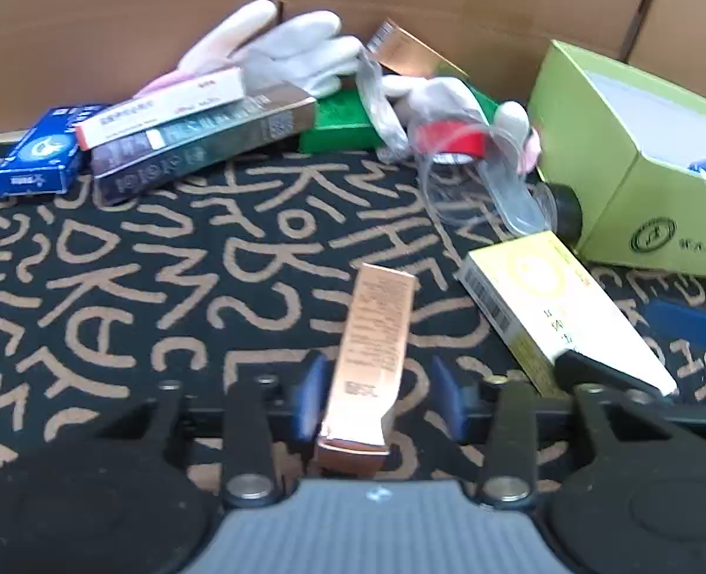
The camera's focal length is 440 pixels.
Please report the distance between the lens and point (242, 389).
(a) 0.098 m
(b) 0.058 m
a

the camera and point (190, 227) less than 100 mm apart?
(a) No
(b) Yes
a

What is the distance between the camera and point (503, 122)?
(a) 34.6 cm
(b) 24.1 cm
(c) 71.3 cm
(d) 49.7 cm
b

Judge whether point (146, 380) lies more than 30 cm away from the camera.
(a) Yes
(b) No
b

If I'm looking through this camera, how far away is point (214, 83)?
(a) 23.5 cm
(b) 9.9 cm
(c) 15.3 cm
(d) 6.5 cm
a

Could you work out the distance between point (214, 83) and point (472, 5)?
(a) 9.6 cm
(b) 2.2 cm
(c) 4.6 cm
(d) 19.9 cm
d

